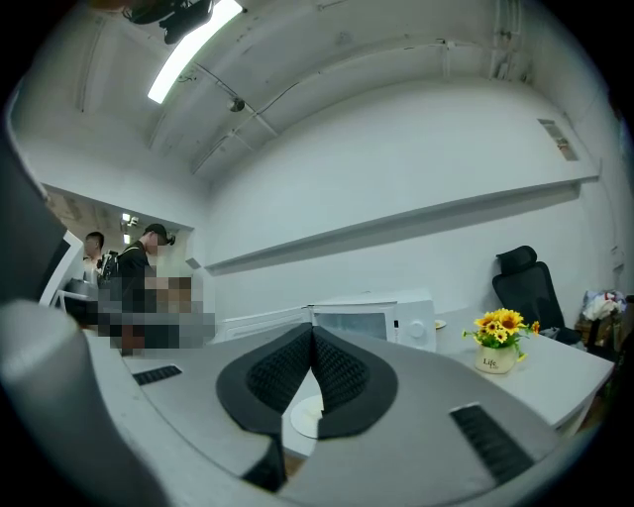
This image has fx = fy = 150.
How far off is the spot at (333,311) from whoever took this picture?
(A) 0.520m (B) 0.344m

A

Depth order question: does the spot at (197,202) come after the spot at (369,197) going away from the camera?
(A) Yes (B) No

A

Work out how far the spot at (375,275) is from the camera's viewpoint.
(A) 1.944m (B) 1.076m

B

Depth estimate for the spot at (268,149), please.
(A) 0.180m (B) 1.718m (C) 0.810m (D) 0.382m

B

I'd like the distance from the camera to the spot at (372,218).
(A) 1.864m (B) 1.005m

B

